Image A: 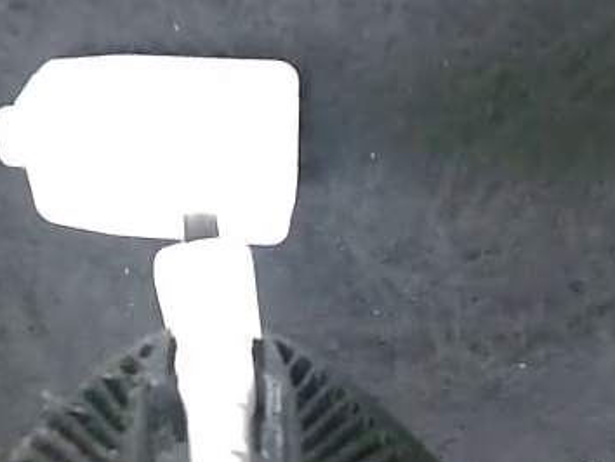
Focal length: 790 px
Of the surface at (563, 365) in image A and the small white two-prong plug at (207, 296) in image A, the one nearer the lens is the small white two-prong plug at (207, 296) in image A.
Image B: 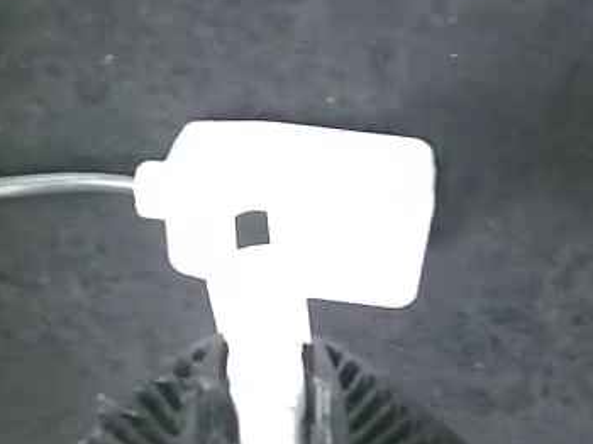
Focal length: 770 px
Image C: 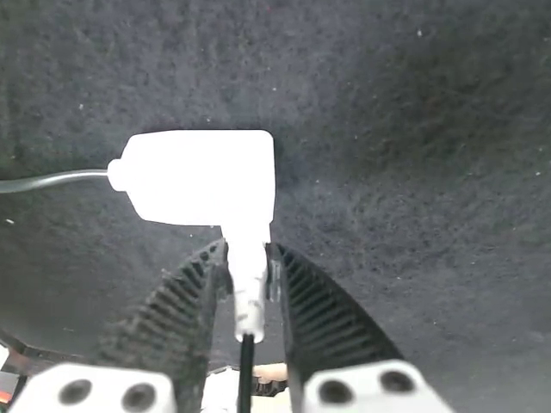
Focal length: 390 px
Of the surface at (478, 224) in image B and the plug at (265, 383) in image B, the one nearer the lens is the plug at (265, 383) in image B.
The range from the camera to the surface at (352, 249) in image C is 17.0 cm.
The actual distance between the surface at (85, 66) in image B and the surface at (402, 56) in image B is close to 6.0 cm.
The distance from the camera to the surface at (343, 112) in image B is 15.1 cm.
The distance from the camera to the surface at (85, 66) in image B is 15.0 cm.
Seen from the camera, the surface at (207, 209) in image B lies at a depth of 14.7 cm.
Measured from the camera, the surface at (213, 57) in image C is 11.5 cm away.
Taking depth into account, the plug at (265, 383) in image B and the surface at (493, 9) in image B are 7.6 cm apart.
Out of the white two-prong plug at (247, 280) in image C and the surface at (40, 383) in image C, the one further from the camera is the white two-prong plug at (247, 280) in image C.
